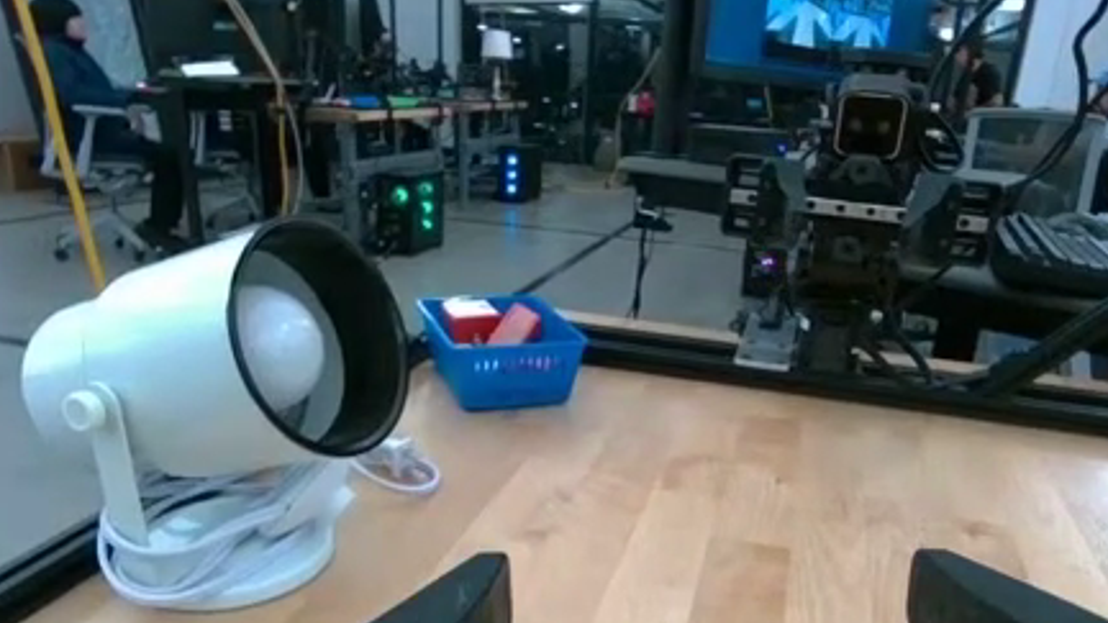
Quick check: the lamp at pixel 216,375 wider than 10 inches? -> no
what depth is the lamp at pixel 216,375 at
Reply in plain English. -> The camera is 12.9 inches from the lamp at pixel 216,375.
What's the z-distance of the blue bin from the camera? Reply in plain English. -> It's roughly 25.8 inches from the lens.
